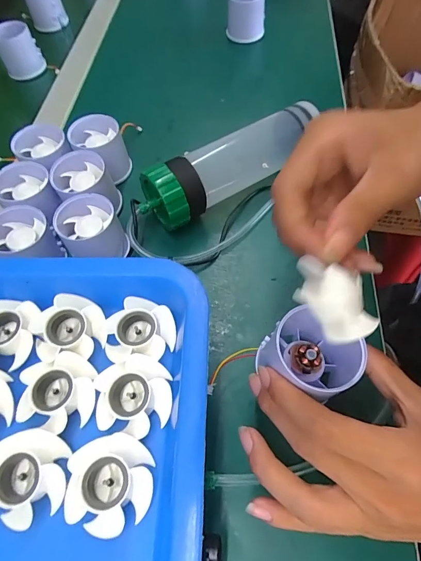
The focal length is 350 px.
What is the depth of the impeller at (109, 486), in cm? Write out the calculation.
Edge pixels: (109, 435), (109, 539)
Actual span ≈ 5.3 cm
Apparent span = 539 - 435 = 104 px
Distance = focal length · actual span / apparent span = 350 · 5.3 / 104 = 17.8 cm
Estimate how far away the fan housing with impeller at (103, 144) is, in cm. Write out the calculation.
Edge pixels: (72, 122), (131, 172)
Actual span ≈ 8.0 cm
Apparent span = √((131 - 72)² + (172 - 122)²) = 77 px
Distance = focal length · actual span / apparent span = 350 · 8.0 / 77 = 36.4 cm
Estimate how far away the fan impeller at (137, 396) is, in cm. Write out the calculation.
Edge pixels: (138, 353), (138, 439)
Actual span ≈ 4.8 cm
Apparent span = 439 - 353 = 86 px
Distance = focal length · actual span / apparent span = 350 · 4.8 / 86 = 19.5 cm
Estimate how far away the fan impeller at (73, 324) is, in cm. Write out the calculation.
Edge pixels: (30, 327), (106, 327)
Actual span ≈ 4.7 cm
Apparent span = 106 - 30 = 76 px
Distance = focal length · actual span / apparent span = 350 · 4.7 / 76 = 21.6 cm
